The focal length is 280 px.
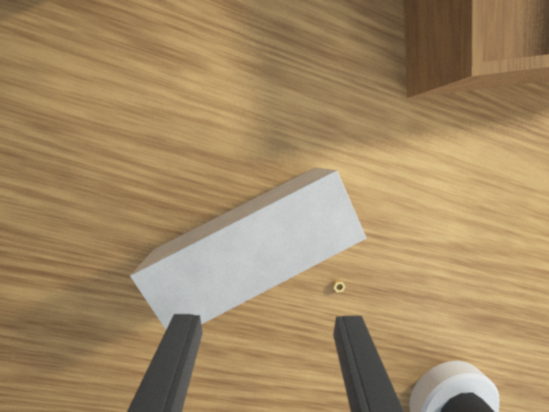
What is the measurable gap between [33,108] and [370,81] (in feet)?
0.863

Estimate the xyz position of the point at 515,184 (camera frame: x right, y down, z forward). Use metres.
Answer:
(0.233, -0.021, 0.268)

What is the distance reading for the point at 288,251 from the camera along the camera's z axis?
0.636 ft

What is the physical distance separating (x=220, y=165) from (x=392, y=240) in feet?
0.566

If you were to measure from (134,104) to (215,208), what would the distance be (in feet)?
0.333

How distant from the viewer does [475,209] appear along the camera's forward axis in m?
0.267

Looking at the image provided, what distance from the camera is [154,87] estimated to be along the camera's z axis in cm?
21.4

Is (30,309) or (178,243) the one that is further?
(30,309)

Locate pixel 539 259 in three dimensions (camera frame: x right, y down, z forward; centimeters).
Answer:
(27.5, 5.6, 28.7)

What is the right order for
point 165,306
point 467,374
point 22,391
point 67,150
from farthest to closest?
point 467,374 → point 22,391 → point 67,150 → point 165,306

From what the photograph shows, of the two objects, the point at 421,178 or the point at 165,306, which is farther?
the point at 421,178

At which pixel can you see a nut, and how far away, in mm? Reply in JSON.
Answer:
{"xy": [339, 288], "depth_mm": 262}

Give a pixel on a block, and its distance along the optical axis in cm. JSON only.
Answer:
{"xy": [250, 248], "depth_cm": 19.0}

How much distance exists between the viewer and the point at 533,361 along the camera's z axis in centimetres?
31.0

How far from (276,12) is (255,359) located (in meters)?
0.302

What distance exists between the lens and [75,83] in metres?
0.207

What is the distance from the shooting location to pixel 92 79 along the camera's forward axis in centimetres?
20.8

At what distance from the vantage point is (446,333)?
28.8 centimetres

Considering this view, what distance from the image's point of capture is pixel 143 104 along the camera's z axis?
0.705 ft
